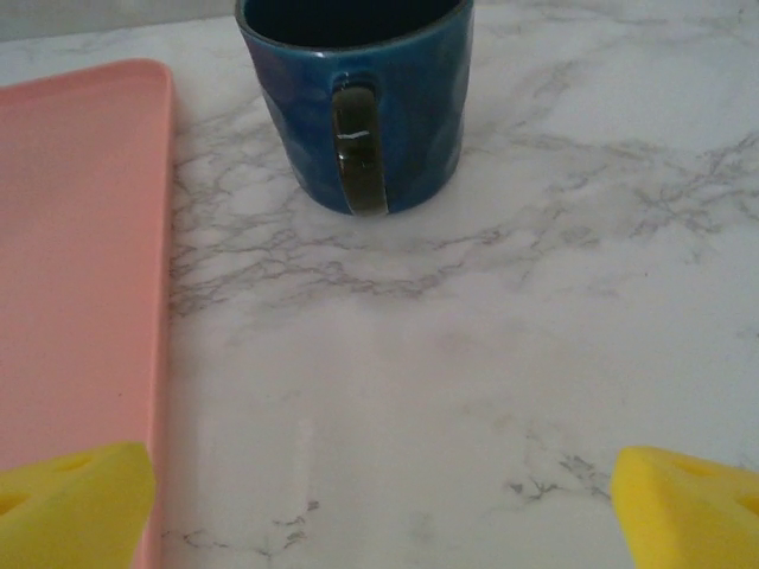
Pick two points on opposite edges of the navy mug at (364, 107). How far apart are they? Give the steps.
Physical size ~ 7.8 cm
Edge pixels: (268, 107), (463, 107)
Apparent size = 463 - 268 = 195 px
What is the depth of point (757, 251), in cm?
19.0
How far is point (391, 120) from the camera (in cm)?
17.0
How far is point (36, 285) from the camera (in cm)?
21.3
